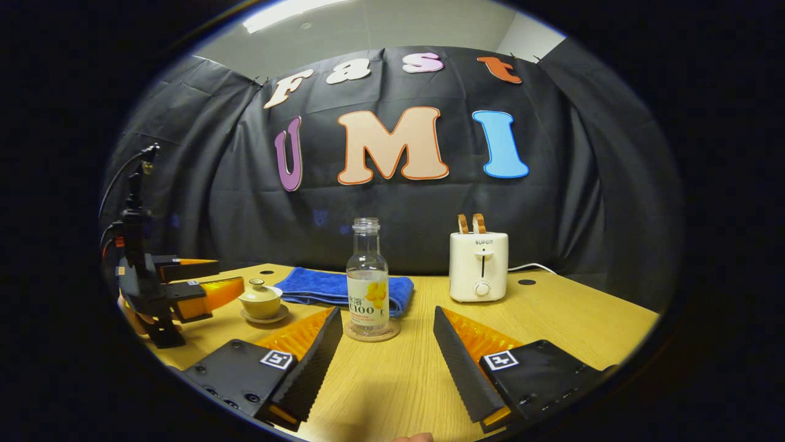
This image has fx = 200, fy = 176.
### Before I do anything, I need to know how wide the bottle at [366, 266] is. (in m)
0.058 m

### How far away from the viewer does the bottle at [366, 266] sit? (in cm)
26.4 cm

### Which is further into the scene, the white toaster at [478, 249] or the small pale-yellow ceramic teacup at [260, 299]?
the white toaster

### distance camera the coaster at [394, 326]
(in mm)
299 mm

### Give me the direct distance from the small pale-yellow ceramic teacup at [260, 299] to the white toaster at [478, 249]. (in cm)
41.9 cm

